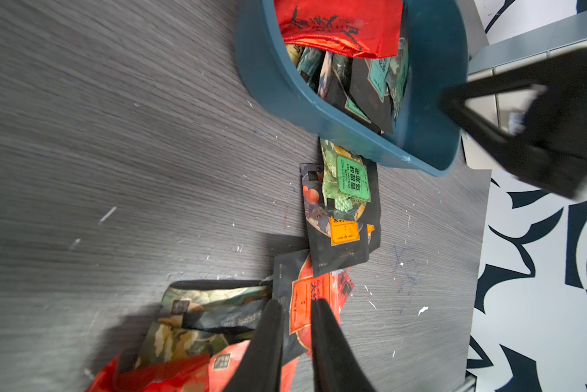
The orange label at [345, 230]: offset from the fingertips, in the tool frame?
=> right 2.0 inches; down 1.4 inches; forward 4.1 inches
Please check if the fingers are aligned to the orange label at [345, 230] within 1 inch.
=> no
